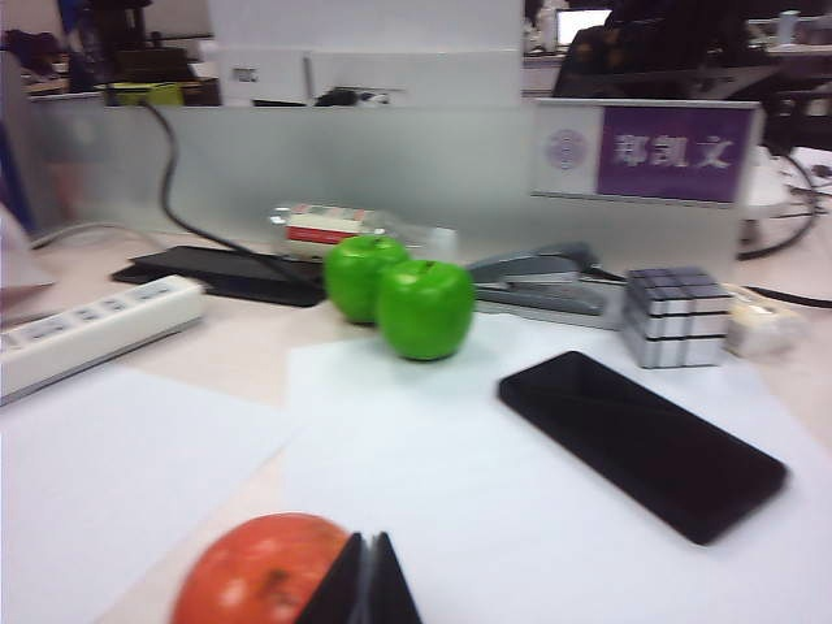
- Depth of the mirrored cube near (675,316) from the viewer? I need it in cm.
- about 42.5 cm
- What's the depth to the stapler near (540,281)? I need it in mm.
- about 534 mm
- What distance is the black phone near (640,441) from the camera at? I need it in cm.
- about 35.2 cm
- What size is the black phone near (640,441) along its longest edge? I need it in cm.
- about 16.7 cm
